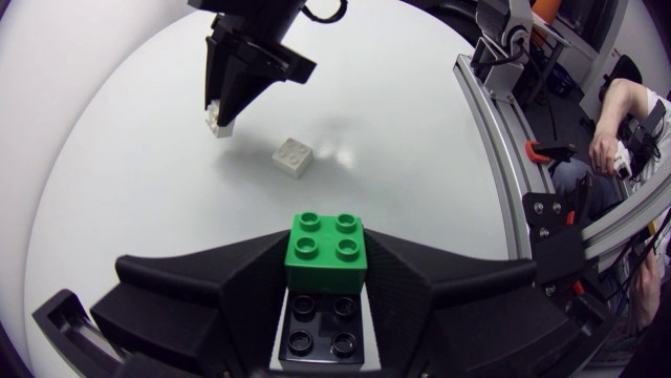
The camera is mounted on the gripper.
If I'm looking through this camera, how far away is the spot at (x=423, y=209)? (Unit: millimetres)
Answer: 231mm
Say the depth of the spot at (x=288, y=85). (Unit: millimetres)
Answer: 334mm
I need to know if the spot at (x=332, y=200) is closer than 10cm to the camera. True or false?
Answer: false
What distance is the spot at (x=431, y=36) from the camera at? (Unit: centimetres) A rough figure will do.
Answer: 44cm
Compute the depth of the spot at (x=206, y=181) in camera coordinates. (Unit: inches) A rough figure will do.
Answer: 10in
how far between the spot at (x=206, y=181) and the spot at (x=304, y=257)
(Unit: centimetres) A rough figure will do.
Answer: 21cm
